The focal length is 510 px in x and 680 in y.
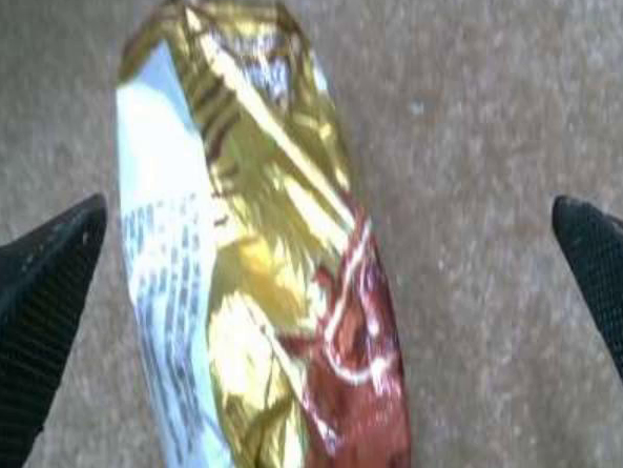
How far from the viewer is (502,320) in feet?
0.629

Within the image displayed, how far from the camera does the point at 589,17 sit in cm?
29.6

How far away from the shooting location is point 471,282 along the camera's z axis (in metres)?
0.198

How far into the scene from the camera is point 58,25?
1.016 feet
